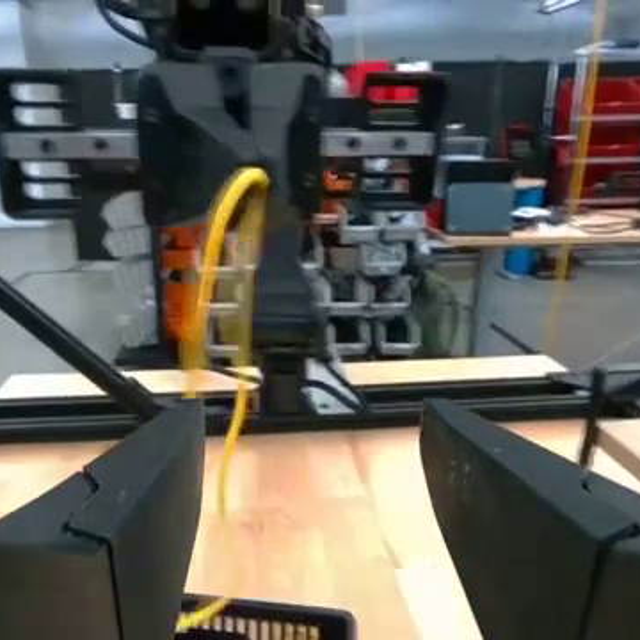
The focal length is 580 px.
how far forward must the claw go to be level with the black basket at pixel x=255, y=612
Roughly is fine. Say it as you would aloud. Fifteen centimetres.
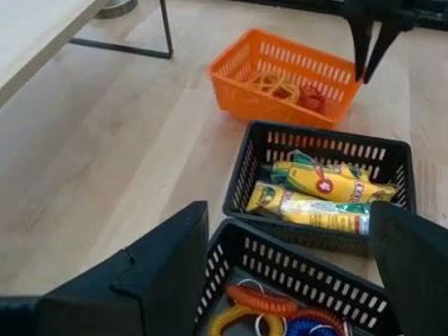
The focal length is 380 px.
how far forward must the claw go to be level with the orange basket at pixel x=264, y=53
Roughly is fine. Say it as you would aloud. Thirty-eight centimetres.
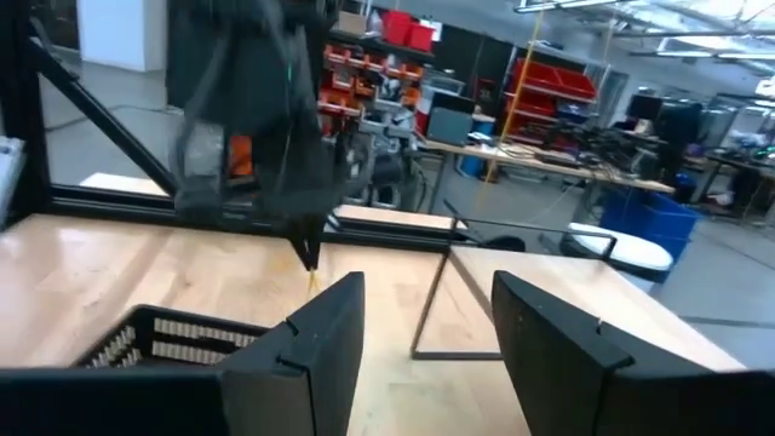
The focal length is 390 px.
how far forward must the claw go to be level with the black basket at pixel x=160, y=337
Roughly is fine. Say it as you would aloud. Twenty-one centimetres.
